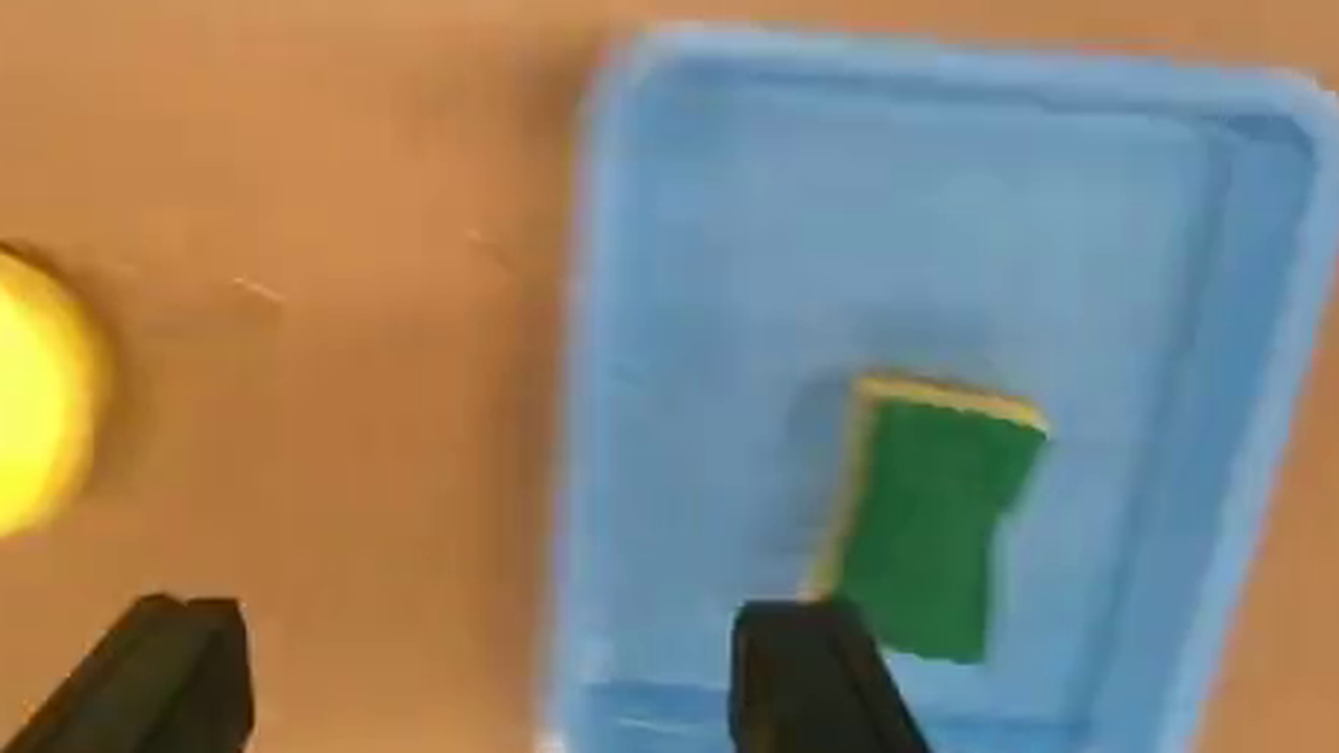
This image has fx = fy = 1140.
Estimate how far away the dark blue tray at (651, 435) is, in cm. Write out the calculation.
Actual size ≈ 26.1 cm
Edge pixels: (561, 412), (1277, 467)
Size in pixels = sqrt((1277 - 561)^2 + (467 - 412)^2) = 718 px
Depth = focal length * actual size / size in pixels = 1140 * 26.1 / 718 = 41.4 cm
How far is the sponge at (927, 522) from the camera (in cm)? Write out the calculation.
Actual size ≈ 10.6 cm
Edge pixels: (900, 650), (956, 387)
Size in pixels = sqrt((956 - 900)^2 + (650 - 387)^2) = 269 px
Depth = focal length * actual size / size in pixels = 1140 * 10.6 / 269 = 44.9 cm
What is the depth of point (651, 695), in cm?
49.0
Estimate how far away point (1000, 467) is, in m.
0.416
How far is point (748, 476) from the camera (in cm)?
45.6
